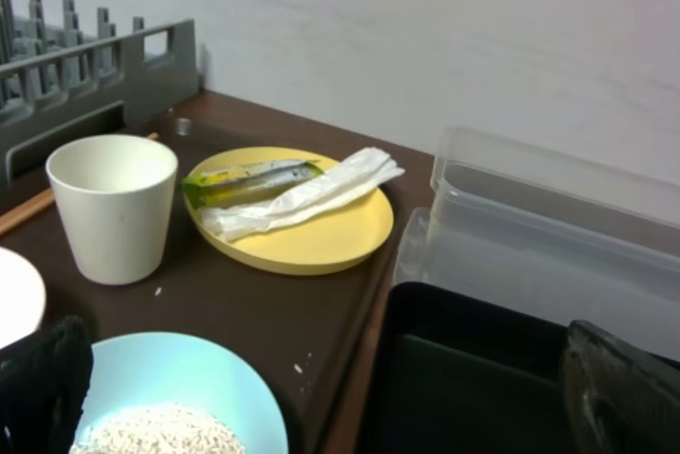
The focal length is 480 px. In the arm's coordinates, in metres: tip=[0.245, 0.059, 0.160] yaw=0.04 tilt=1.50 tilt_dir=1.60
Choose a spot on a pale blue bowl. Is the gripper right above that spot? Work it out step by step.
Pale blue bowl: at (226, 375)
Where the gripper would land: below the picture
Error right in the picture ≈ -0.031 m
Error up in the picture ≈ 0.105 m
Picture right, in the arm's axes = (cos(yaw), sin(yaw)) = (cos(0.04), sin(0.04)) = (0.999, 0.040)
Picture up, in the arm's axes = (-sin(yaw), cos(yaw)) = (-0.040, 0.999)
Move = error right × picture right + error up × picture up = -0.031 × (0.999, 0.040) + 0.105 × (-0.040, 0.999) = (-0.035, 0.104) m
New position = tip + move = (0.245, 0.059) + (-0.035, 0.104) = (0.210, 0.163) m
Distance to move = √((-0.035)² + 0.104²) = 0.110 m
Lined up (within 0.02 m)? 0.110 ≥ 0.02, so no
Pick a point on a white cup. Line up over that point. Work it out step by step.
White cup: at (113, 204)
Where the gripper would land: below the picture
Error right in the picture ≈ -0.112 m
Error up in the picture ≈ 0.174 m
Picture right, in the arm's axes = (cos(yaw), sin(yaw)) = (cos(0.04), sin(0.04)) = (0.999, 0.040)
Picture up, in the arm's axes = (-sin(yaw), cos(yaw)) = (-0.040, 0.999)
Move = error right × picture right + error up × picture up = -0.112 × (0.999, 0.040) + 0.174 × (-0.040, 0.999) = (-0.119, 0.169) m
New position = tip + move = (0.245, 0.059) + (-0.119, 0.169) = (0.126, 0.228) m
Distance to move = √((-0.119)² + 0.169²) = 0.207 m
Already lined up (within 0.02 m)? 0.207 ≥ 0.02, so no
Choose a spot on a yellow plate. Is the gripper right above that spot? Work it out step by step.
Yellow plate: at (331, 237)
Where the gripper would land: below the picture
Error right in the picture ≈ 0.029 m
Error up in the picture ≈ 0.274 m
Picture right, in the arm's axes = (cos(yaw), sin(yaw)) = (cos(0.04), sin(0.04)) = (0.999, 0.040)
Picture up, in the arm's axes = (-sin(yaw), cos(yaw)) = (-0.040, 0.999)
Move = error right × picture right + error up × picture up = 0.029 × (0.999, 0.040) + 0.274 × (-0.040, 0.999) = (0.018, 0.275) m
New position = tip + move = (0.245, 0.059) + (0.018, 0.275) = (0.263, 0.334) m
Distance to move = √(0.018² + 0.275²) = 0.276 m
Lined up (within 0.02 m)? 0.276 ≥ 0.02, so no
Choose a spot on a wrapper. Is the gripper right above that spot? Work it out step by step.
Wrapper: at (279, 188)
Where the gripper would land: below the picture
Error right in the picture ≈ -0.020 m
Error up in the picture ≈ 0.315 m
Picture right, in the arm's axes = (cos(yaw), sin(yaw)) = (cos(0.04), sin(0.04)) = (0.999, 0.040)
Picture up, in the arm's axes = (-sin(yaw), cos(yaw)) = (-0.040, 0.999)
Move = error right × picture right + error up × picture up = -0.020 × (0.999, 0.040) + 0.315 × (-0.040, 0.999) = (-0.033, 0.314) m
New position = tip + move = (0.245, 0.059) + (-0.033, 0.314) = (0.212, 0.373) m
Distance to move = √((-0.033)² + 0.314²) = 0.316 m
Lined up (within 0.02 m)? 0.316 ≥ 0.02, so no
